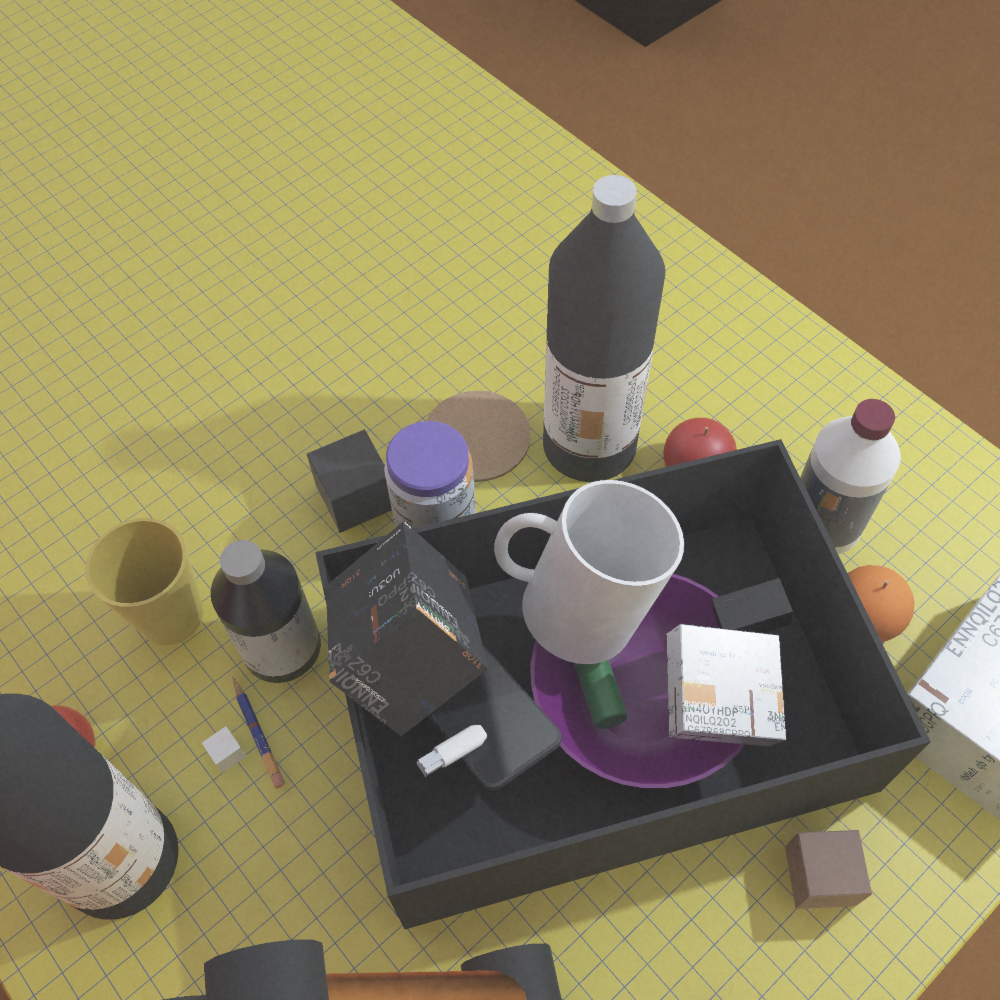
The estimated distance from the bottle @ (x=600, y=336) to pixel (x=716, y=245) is 0.388 metres.
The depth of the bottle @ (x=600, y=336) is 0.819 metres.
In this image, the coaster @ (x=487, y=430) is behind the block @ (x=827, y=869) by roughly 0.250 metres.
